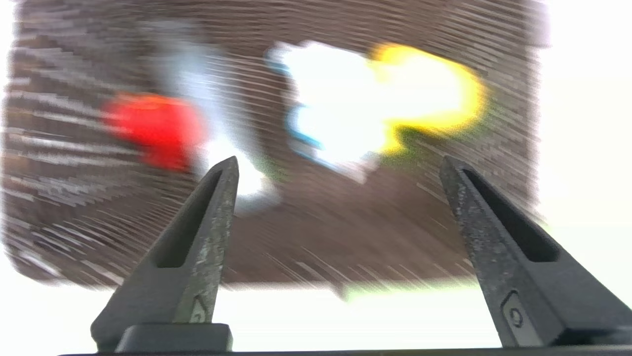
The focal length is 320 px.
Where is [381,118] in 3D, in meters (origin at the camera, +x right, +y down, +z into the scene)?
(0.050, -0.041, 0.228)

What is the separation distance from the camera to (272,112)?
0.881 feet

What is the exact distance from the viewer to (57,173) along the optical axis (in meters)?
0.19

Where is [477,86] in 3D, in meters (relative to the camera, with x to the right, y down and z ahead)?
(0.119, -0.065, 0.228)

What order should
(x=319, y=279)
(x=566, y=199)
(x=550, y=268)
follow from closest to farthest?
(x=550, y=268), (x=319, y=279), (x=566, y=199)

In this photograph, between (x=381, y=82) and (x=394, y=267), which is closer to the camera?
(x=394, y=267)

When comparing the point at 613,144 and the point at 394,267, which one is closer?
the point at 394,267

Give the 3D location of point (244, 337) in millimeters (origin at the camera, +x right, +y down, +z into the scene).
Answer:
(-56, 132, 258)

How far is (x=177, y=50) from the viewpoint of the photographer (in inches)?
9.83

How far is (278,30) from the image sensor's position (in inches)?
9.74

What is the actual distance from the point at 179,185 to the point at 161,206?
22 mm

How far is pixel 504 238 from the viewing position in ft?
0.27

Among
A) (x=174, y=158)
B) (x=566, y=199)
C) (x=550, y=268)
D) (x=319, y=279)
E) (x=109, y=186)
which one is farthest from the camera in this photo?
(x=566, y=199)

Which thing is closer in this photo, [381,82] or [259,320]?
[381,82]

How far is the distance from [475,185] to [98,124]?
235mm

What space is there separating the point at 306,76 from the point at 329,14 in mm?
51

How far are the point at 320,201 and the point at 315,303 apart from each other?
0.09 meters

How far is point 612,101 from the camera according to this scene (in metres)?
0.30

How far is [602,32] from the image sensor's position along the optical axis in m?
0.31

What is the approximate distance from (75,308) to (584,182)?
1.492ft

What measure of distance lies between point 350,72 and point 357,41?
0.04 meters

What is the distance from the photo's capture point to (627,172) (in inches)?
11.67

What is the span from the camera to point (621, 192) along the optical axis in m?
0.29
